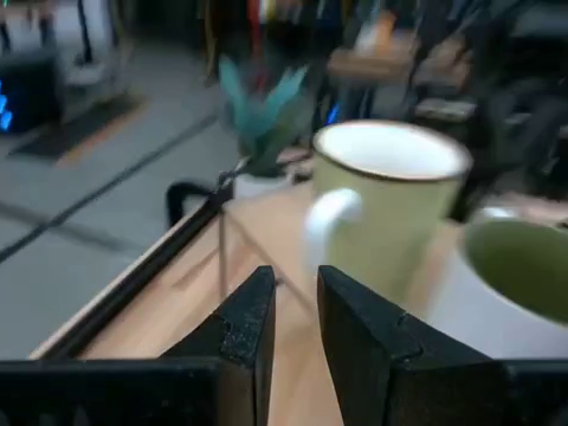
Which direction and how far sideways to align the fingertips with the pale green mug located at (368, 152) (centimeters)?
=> Should be 5.8cm right.
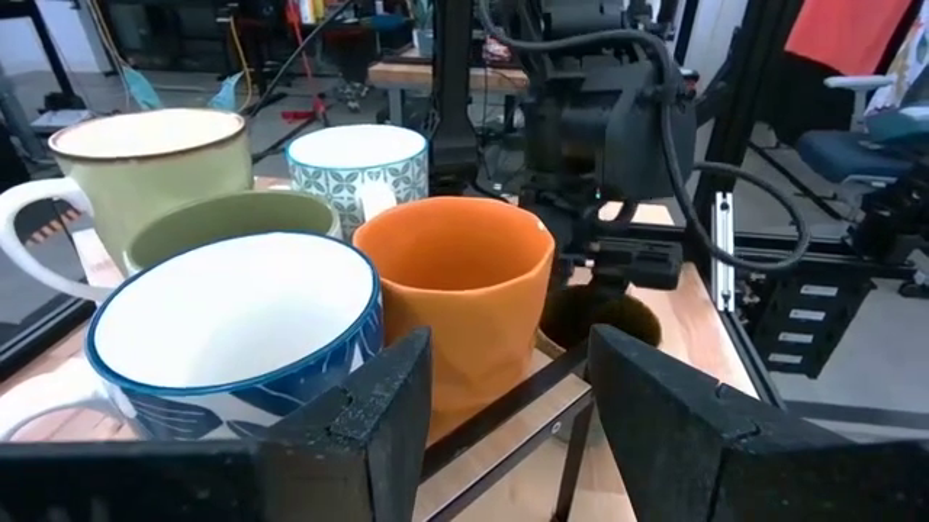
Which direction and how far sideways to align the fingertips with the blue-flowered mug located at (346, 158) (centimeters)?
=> Should be 7.9cm left.
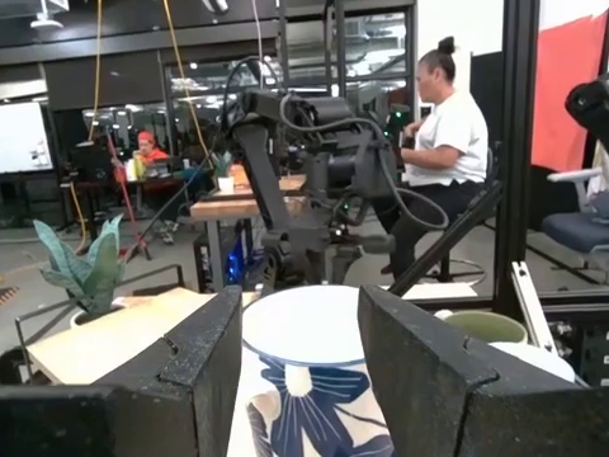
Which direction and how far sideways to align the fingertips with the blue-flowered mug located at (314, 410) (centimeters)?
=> Should be 1.0cm right.
